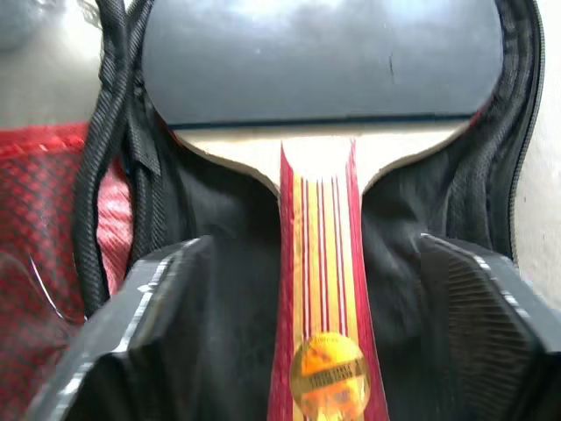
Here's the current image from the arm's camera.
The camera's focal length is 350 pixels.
**Question:** Taking 200mm as the threshold, is point (110, 26) beyond it from the camera? True or false?
**Answer:** false

**Question:** dist point (194, 94) to point (124, 123) in millimetres?
**Answer:** approx. 29mm

**Question:** Which is further off, point (29, 109) or point (116, 118)?
**Answer:** point (29, 109)

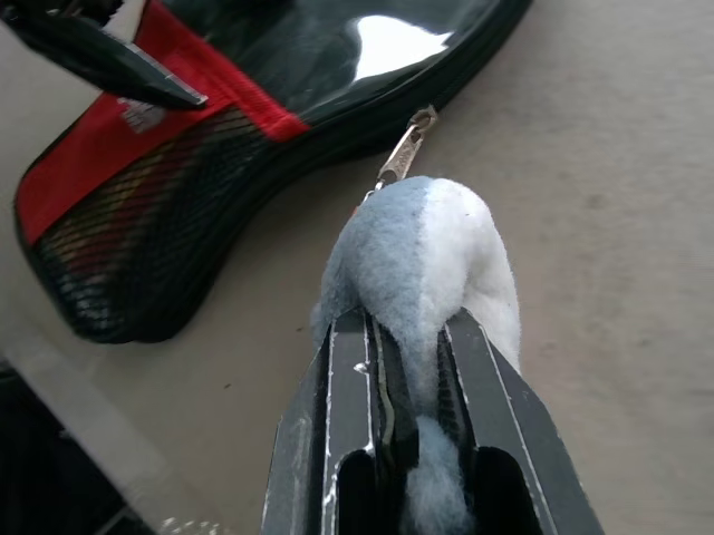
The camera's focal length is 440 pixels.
**Question:** Taking 230mm as the threshold, is point (133, 275) beyond it from the camera? True or false?
**Answer:** false

**Question:** dist point (133, 275) to point (692, 229) in millimetres?
**Answer:** approx. 188mm

**Question:** Which is further off, point (489, 415) or point (438, 54)?
**Answer:** point (438, 54)

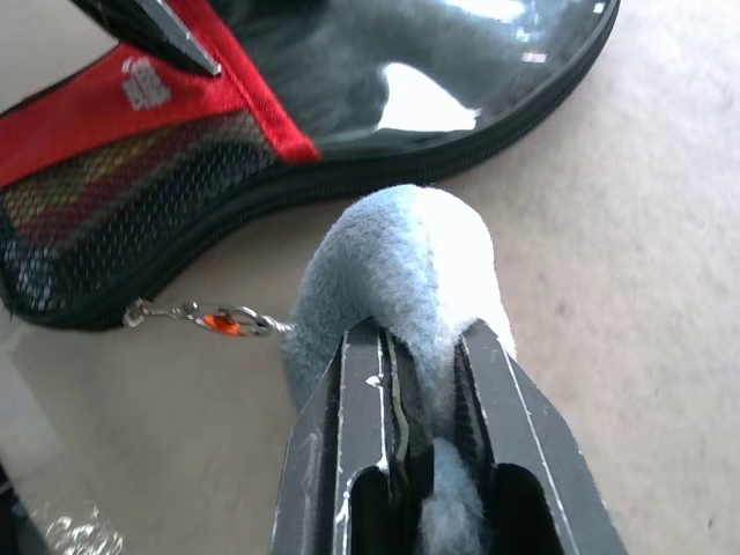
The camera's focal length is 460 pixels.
**Question:** Taking 100mm as the threshold, is point (697, 236) beyond it from the camera? True or false?
**Answer:** true

**Question:** dist point (316, 124) to point (428, 371) in millimetres?
**Answer:** approx. 113mm

**Question:** Which is further off, point (428, 371) or point (316, 124)?
**Answer:** point (316, 124)

